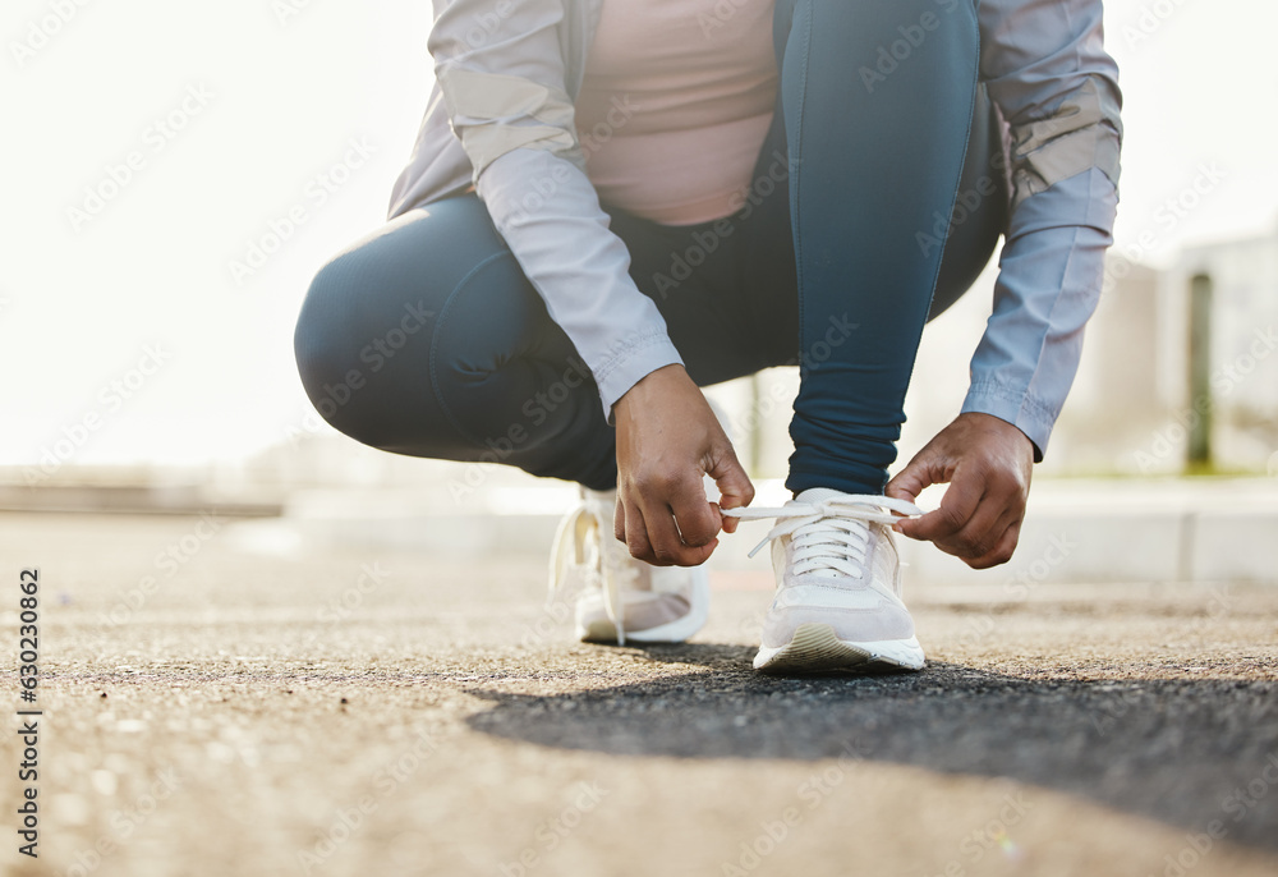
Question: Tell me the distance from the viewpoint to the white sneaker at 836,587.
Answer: 88.7 cm

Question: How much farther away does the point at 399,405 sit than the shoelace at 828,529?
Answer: 14.3 cm

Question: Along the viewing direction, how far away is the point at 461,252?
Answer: 102.2 cm

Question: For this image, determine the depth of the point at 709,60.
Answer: 102.2 cm

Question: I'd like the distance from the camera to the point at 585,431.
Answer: 112.1 cm

